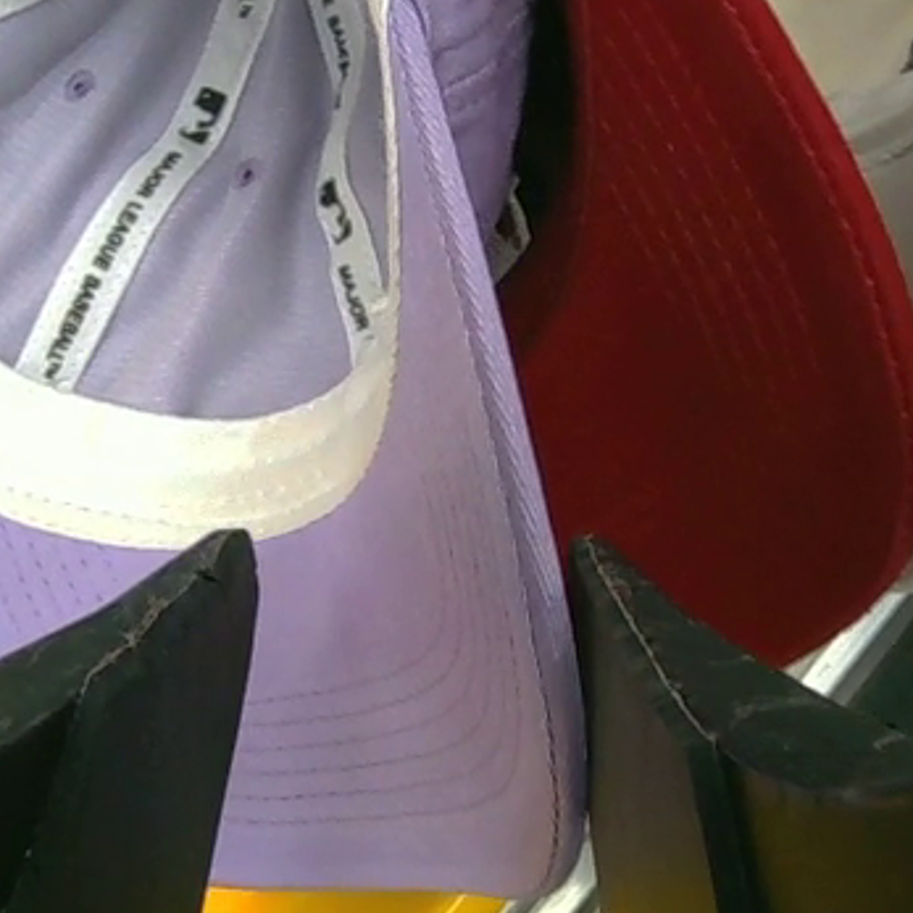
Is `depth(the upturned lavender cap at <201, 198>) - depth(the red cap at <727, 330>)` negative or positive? positive
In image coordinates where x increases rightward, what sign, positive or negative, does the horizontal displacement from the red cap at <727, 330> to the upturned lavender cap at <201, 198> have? negative
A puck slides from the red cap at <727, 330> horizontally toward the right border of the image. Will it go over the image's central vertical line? no
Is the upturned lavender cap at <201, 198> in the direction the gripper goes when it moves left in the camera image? yes
